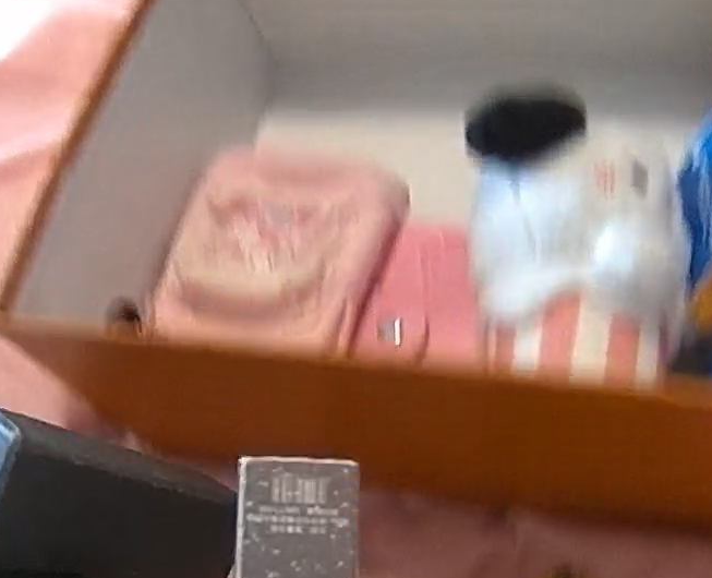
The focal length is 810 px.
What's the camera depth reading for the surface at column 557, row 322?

about 0.237 metres

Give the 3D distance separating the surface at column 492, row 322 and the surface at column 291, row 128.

about 0.188 metres

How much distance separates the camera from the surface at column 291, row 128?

about 0.403 metres

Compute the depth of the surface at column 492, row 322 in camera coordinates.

about 0.256 metres

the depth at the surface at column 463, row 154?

about 0.369 metres

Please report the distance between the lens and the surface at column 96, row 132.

about 0.287 metres

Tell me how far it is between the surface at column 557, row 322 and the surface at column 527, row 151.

about 0.054 metres

